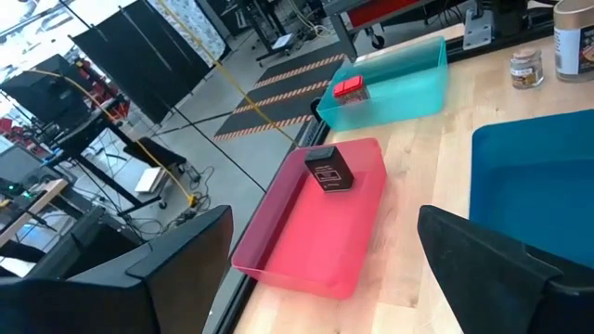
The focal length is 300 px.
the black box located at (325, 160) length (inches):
4
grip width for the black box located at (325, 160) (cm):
6
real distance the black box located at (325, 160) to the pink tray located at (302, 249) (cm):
15
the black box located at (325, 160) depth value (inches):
20
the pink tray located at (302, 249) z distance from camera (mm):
490
